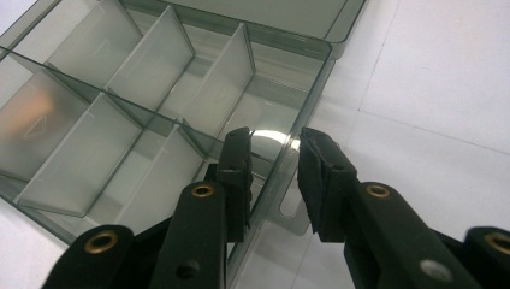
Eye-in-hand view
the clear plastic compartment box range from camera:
0.138 metres.
